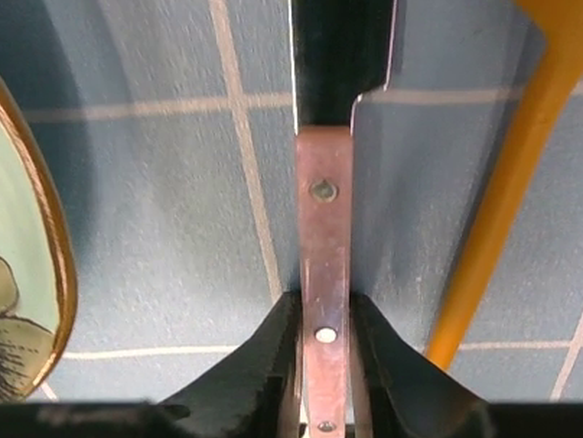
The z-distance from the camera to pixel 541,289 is 14.0 cm.
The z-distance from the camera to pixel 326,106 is 10.6 cm.
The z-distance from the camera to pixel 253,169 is 12.2 cm.
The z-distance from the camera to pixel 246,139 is 11.6 cm.
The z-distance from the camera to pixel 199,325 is 16.1 cm.
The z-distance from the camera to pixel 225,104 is 11.1 cm.
